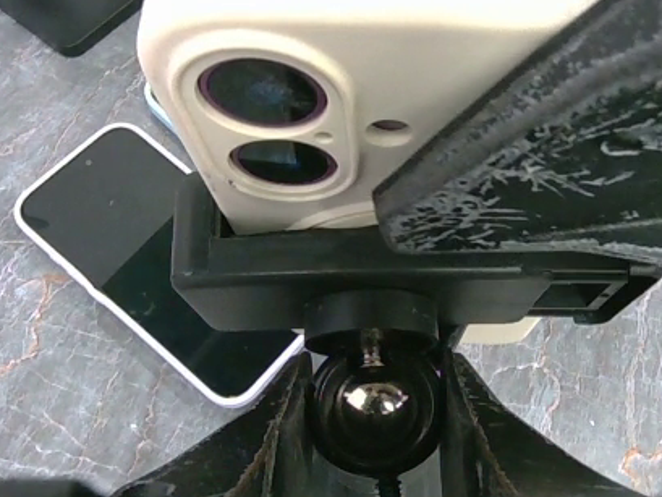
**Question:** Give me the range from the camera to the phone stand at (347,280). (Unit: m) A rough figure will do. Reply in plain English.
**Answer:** The camera is separated from the phone stand at (347,280) by 0.12m.

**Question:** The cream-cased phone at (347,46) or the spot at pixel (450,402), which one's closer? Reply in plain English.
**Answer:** Between the spot at pixel (450,402) and the cream-cased phone at (347,46), the one closer to the camera is the cream-cased phone at (347,46).

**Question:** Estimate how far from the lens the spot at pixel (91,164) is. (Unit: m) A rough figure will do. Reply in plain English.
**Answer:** The distance between the lens and the spot at pixel (91,164) is 0.33m.

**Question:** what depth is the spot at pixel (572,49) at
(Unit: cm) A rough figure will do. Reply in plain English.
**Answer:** Looking through the camera, the spot at pixel (572,49) is about 6cm away.

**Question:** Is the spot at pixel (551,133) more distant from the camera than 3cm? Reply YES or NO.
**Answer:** YES

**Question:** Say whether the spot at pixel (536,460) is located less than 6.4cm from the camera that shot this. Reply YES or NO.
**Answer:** NO

